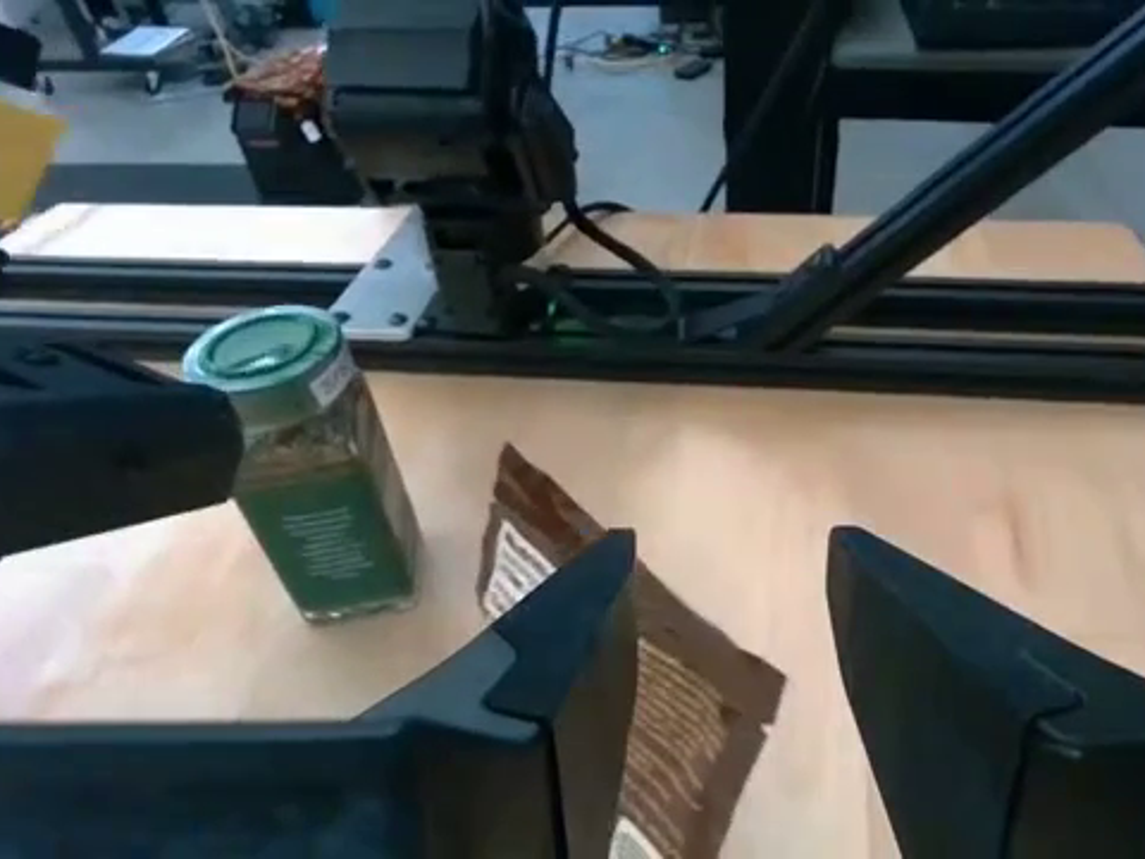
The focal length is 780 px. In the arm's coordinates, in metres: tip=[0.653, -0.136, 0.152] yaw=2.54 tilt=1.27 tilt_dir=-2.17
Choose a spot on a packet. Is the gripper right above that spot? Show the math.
Packet: pixel (707, 688)
Going straight down, the gripper lands at: (716, 735)
Gap right in the image ≈ -0.002 m
Gap up in the image ≈ 0.006 m
Image right, in the arm's axes = (cos(yaw), sin(yaw)) = (cos(2.54), sin(2.54)) = (-0.824, 0.566)
Image up, in the arm's axes = (-sin(yaw), cos(yaw)) = (-0.566, -0.824)
Move = gap right · image right + gap up · image up = -0.002 · (-0.824, 0.566) + 0.006 · (-0.566, -0.824) = (-0.002, -0.006) m
Target = tip + move = (0.653, -0.136) + (-0.002, -0.006) = (0.651, -0.142) m
Length of the move = √((-0.002)² + (-0.006)²) = 0.006 m
Lined up (within 0.02 m)? 0.006 < 0.02, so yes
